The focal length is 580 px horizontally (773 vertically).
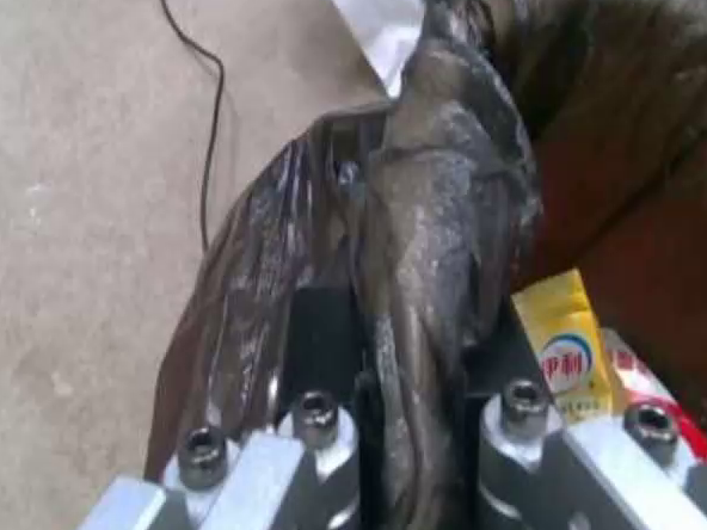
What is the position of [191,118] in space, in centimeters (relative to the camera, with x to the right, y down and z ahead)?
(-23.9, -16.3, 85.1)

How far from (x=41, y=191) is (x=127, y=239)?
0.519ft

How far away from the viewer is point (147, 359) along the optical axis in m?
0.63

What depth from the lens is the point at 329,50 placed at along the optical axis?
0.93m

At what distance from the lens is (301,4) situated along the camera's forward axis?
100.8 centimetres

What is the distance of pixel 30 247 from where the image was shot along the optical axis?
2.369 feet

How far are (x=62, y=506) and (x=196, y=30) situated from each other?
25.17 inches

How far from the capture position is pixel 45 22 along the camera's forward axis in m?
1.00

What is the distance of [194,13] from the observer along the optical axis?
3.296ft

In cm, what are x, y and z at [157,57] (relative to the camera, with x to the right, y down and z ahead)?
(-32.2, -25.5, 93.7)

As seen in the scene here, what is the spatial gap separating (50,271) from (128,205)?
11.4cm

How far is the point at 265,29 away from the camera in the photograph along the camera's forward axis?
0.97 meters

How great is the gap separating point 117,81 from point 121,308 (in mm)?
362

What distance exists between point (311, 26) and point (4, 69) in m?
0.51

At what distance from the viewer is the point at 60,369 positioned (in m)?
0.63

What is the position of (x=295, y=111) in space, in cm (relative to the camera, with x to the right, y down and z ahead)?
(-8.5, -16.9, 85.1)

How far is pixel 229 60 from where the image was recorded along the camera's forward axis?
3.039ft

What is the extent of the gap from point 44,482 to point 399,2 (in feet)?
2.06
